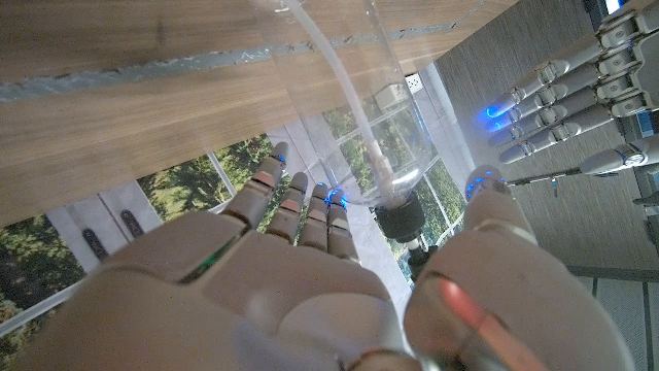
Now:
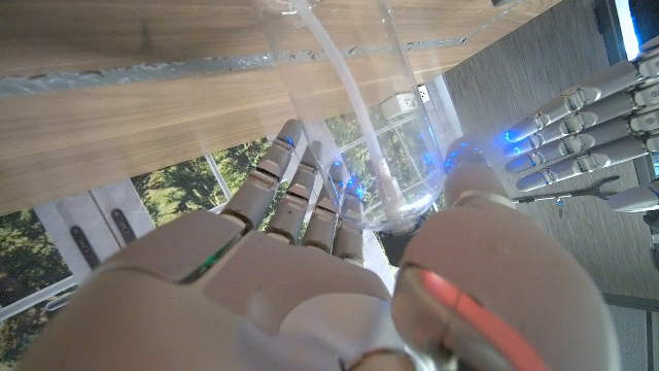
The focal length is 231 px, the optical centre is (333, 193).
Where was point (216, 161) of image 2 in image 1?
[219, 159]
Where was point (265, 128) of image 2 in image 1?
[264, 123]
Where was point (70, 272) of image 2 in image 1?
[85, 274]
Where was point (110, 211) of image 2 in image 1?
[119, 213]
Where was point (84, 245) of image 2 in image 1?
[97, 247]
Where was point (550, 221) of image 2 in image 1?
[546, 201]
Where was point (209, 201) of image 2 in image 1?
[214, 198]
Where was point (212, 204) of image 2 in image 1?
[217, 201]
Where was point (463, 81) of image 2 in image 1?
[455, 68]
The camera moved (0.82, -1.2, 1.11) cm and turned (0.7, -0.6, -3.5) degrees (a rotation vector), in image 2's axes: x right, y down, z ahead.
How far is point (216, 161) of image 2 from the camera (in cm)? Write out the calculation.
In image 1: (219, 159)
Lens distortion: small
With the camera's turn undone = (219, 159) rotated by (-0.7, 0.6, 3.5) degrees = (224, 155)
Shift in x = 224 − 216 = 8 px, too small to triangulate
Estimated depth ≈ 42.3 cm
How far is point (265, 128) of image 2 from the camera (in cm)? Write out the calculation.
In image 1: (264, 123)
Lens distortion: small
With the camera's turn undone = (264, 123) rotated by (-0.7, 0.6, 3.5) degrees = (271, 122)
Shift in x = 271 − 265 = 6 px, too small to triangulate
Estimated depth ≈ 41.4 cm
